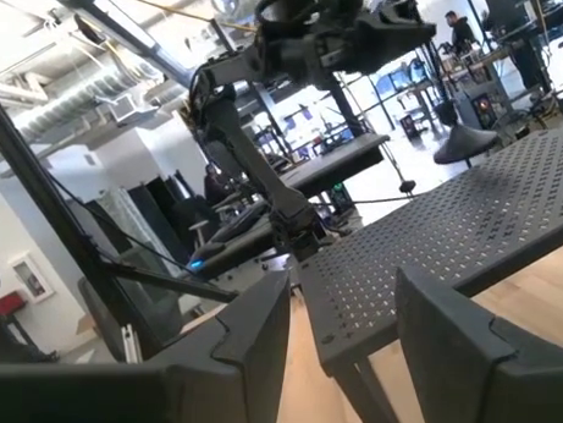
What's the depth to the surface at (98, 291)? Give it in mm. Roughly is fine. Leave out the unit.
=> 753
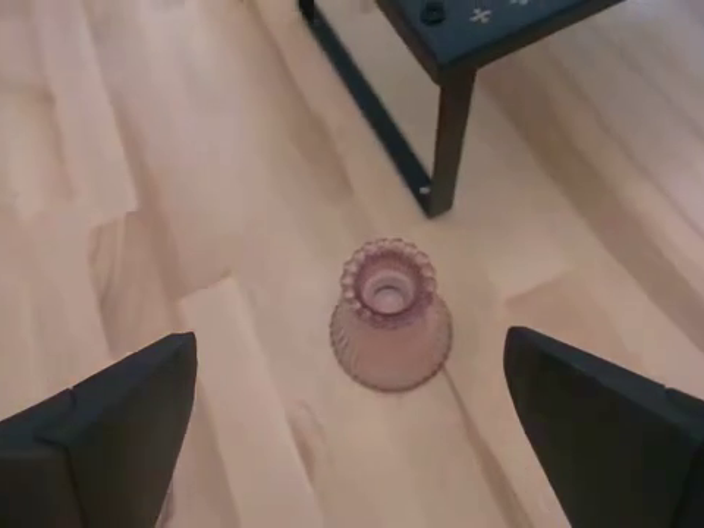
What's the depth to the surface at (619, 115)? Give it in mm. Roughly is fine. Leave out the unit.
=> 316
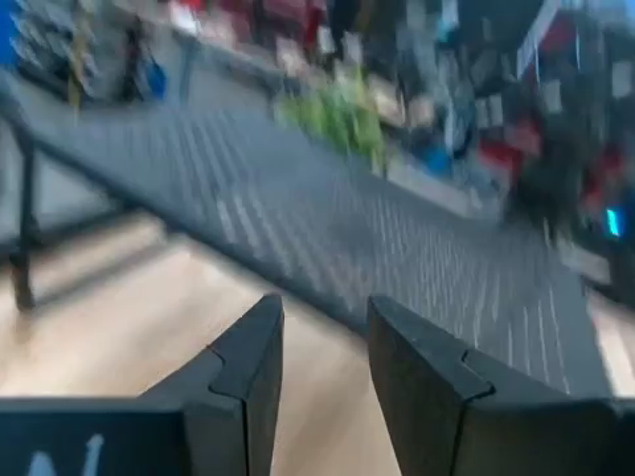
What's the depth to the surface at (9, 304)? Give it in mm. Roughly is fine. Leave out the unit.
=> 281
